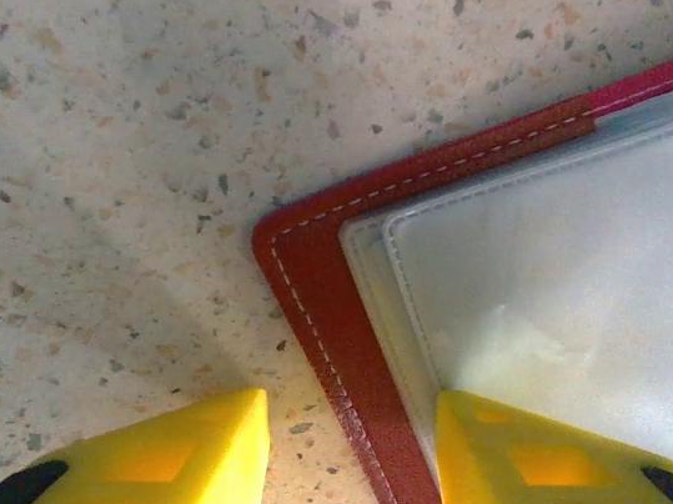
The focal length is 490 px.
I need the depth offset of the surface at 427,492 relative to the surface at 120,240, please. Give it in cm.
The camera's distance to the surface at 427,492 is greater than its distance to the surface at 120,240 by 3 cm.
What's the camera depth reading for the surface at 583,186 in cm?
The surface at 583,186 appears at a camera distance of 8 cm.
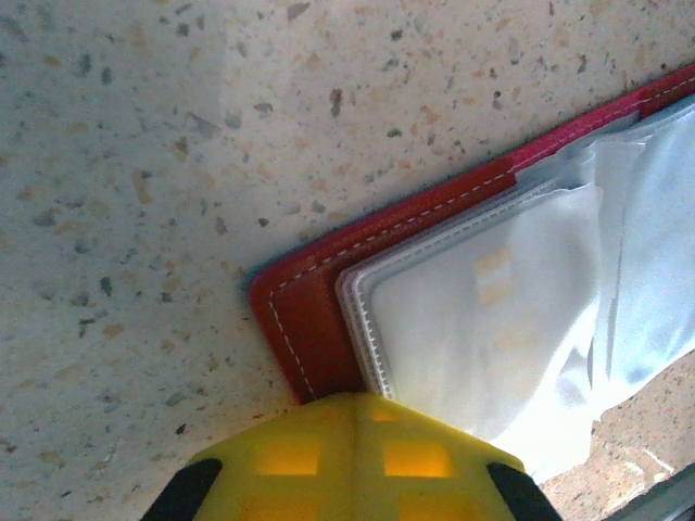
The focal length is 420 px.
I need the depth offset of the surface at 615,382 relative to the surface at 314,388, please. Give it in cm.
The camera's distance to the surface at 615,382 is greater than its distance to the surface at 314,388 by 5 cm.
What's the camera depth reading for the surface at 488,431 in cm?
The surface at 488,431 appears at a camera distance of 10 cm.
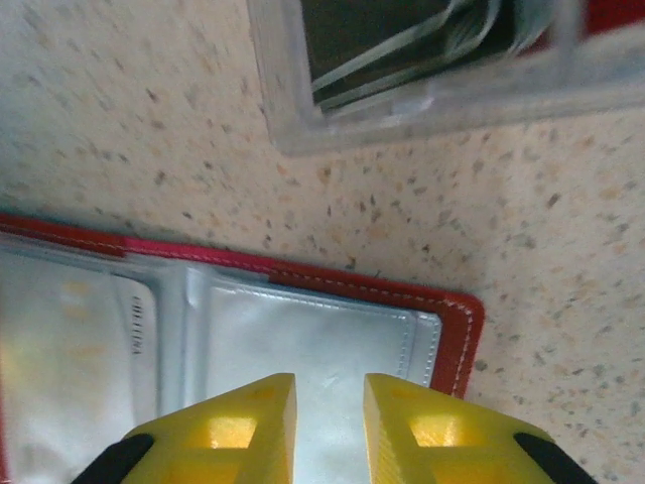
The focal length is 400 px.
What's the camera depth reading for the surface at 15,398 in cm?
The surface at 15,398 appears at a camera distance of 14 cm.
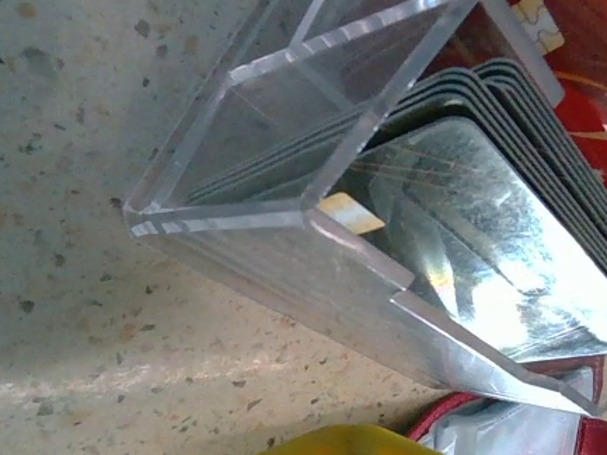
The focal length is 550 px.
What's the camera depth reading for the surface at 100,429 in cm?
The surface at 100,429 appears at a camera distance of 11 cm.
